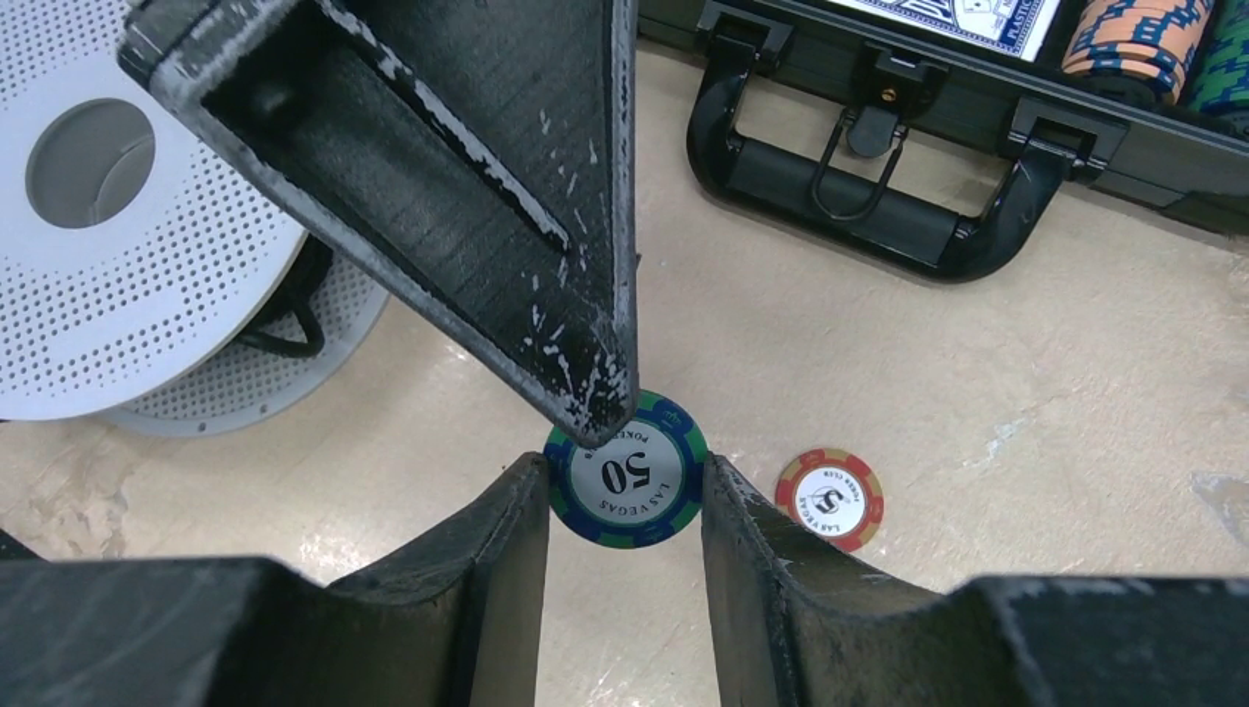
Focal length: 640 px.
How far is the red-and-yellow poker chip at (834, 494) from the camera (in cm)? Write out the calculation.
Real size ≈ 3.9 cm
Endpoints: (787, 467), (880, 521)
Size in the image = √((880 − 787)² + (521 − 467)²) = 108 px
Distance from the camera = focal length × real size ÷ size in the image = 640 × 3.9 ÷ 108 = 23.1 cm
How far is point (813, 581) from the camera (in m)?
0.075
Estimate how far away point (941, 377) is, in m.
0.250
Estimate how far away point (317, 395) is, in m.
0.281
